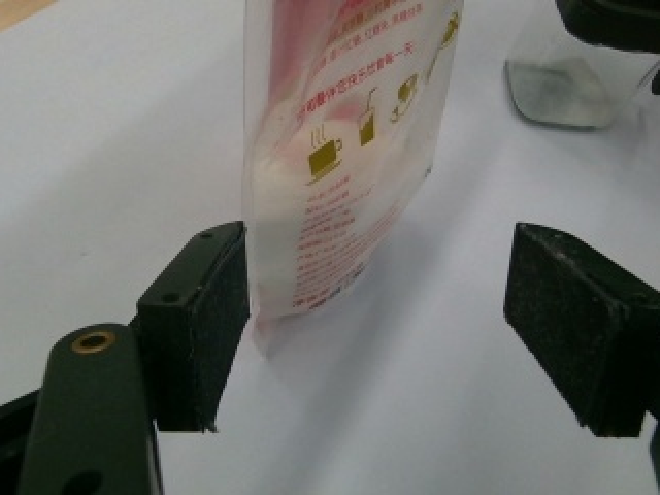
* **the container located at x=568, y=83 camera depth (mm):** 329
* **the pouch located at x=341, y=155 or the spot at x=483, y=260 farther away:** spot at x=483, y=260
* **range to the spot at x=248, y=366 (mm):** 203
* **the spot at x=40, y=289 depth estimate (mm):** 209
